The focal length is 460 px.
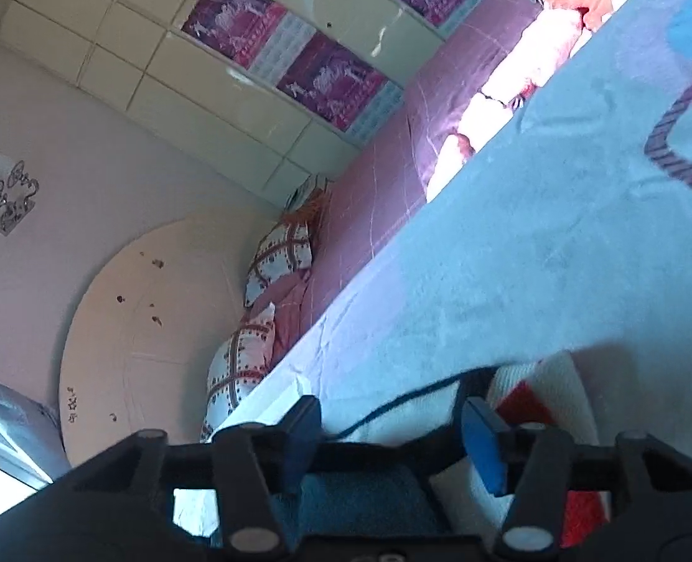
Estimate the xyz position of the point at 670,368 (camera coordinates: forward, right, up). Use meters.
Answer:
(0.111, 0.095, -0.025)

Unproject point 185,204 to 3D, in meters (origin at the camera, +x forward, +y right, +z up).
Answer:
(2.238, -0.819, 0.388)

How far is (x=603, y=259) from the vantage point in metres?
0.16

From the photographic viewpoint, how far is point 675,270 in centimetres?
12.4

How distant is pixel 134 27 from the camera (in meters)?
2.04

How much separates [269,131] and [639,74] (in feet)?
8.01

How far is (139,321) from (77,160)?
983 millimetres

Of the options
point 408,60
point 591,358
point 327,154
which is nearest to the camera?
point 591,358

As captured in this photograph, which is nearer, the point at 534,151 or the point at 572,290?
the point at 572,290

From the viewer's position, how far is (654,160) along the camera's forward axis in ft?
0.50

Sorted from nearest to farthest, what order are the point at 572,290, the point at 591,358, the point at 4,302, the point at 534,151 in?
the point at 591,358, the point at 572,290, the point at 534,151, the point at 4,302

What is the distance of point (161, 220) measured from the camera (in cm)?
207.0

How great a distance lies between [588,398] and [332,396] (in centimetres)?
18.7

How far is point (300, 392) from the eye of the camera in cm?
34.3

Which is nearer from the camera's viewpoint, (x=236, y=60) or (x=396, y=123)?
(x=396, y=123)

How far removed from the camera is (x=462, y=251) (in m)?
0.25

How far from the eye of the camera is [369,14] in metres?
2.05

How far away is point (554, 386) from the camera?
13.2 cm

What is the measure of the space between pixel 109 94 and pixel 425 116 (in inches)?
77.20

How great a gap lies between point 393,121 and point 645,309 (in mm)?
1799

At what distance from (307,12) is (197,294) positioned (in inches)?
57.61

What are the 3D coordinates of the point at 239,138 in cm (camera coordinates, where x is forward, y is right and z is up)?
(246.5, -60.4, 79.1)

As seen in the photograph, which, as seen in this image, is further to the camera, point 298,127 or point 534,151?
point 298,127
